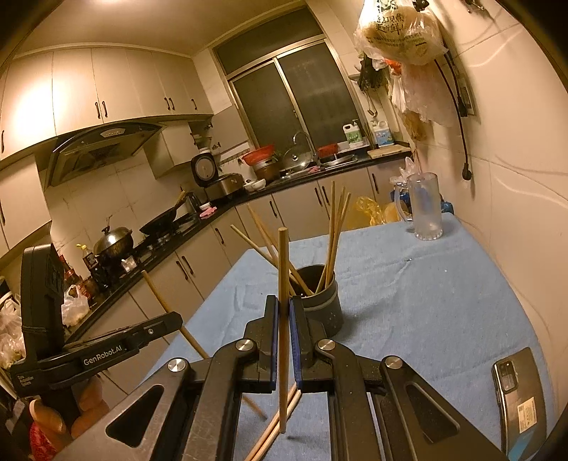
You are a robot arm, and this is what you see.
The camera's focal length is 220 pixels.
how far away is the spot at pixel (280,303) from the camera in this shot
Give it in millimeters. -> Approximately 114 millimeters
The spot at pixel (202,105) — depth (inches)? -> Approximately 68.3 inches
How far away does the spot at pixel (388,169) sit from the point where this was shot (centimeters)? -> Approximately 124.2 centimeters
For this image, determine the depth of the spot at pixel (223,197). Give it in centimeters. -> Approximately 168.7 centimeters
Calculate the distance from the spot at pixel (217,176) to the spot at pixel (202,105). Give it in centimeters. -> Approximately 79.0 centimeters
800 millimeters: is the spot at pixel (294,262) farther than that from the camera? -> No
